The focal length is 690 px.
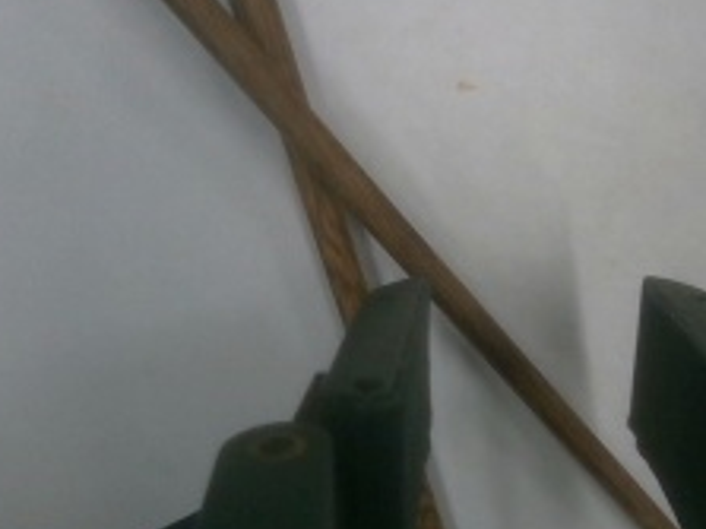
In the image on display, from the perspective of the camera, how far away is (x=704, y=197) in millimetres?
121

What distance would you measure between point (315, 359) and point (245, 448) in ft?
0.201

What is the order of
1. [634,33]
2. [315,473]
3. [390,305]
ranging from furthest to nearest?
[634,33] > [390,305] > [315,473]

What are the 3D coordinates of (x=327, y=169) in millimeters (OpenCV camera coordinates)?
(-4, -16, 122)

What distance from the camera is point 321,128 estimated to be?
122 millimetres

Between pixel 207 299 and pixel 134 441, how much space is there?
30 mm

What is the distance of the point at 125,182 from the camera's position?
0.128m

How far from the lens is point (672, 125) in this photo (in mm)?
120

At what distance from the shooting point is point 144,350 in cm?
13.1

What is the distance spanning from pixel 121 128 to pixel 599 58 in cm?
8.5

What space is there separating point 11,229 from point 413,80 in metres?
0.074

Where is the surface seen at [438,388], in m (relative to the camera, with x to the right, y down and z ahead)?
(0.016, 0.023, 0.128)

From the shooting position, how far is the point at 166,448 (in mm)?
132

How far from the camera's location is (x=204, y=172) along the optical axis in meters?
0.127

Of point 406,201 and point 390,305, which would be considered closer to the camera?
point 390,305

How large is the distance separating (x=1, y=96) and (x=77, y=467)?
0.216 ft

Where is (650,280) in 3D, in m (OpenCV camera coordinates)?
(0.042, 0.002, 0.091)

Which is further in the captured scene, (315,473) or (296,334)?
(296,334)

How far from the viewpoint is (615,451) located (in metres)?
0.127

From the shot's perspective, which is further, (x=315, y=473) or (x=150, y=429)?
(x=150, y=429)

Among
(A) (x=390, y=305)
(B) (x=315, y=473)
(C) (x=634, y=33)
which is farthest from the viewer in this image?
(C) (x=634, y=33)

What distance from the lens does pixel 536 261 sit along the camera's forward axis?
12.4 centimetres
